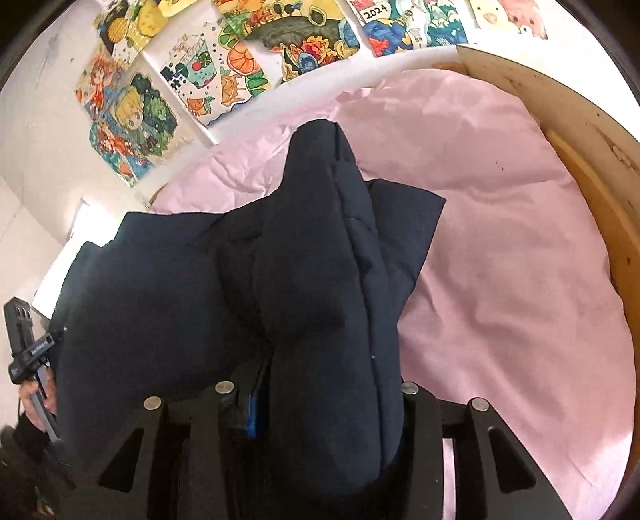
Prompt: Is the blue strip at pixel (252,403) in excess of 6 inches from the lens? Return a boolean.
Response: False

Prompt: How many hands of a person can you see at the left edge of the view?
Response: There is one hand at the left edge.

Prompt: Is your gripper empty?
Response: No, your gripper is holding a dark padded fabric item.

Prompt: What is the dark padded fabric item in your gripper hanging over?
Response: It is hanging over a pink, smooth fabric surface.

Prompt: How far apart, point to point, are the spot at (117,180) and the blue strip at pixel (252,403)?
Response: Roughly 50.3 inches in a straight line.

